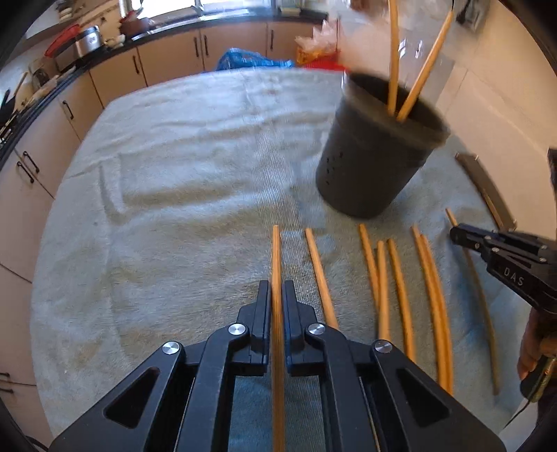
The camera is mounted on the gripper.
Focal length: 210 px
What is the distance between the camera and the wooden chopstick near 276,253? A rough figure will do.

Somewhere near 15 centimetres.

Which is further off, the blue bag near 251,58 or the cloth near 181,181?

Farther: the blue bag

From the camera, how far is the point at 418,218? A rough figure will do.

The point at 418,218 sits about 18 centimetres away.

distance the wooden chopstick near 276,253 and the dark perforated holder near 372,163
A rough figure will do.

Best guess: 9 centimetres.

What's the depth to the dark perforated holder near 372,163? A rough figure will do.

Maybe 12 centimetres.

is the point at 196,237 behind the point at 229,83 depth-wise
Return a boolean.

false

